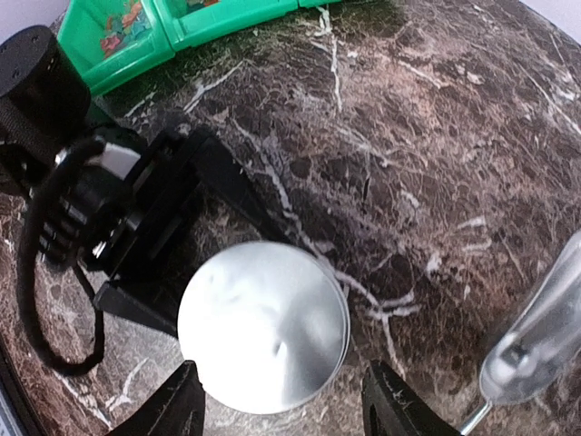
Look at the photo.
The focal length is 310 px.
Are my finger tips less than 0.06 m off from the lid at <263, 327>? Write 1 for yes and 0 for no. 1
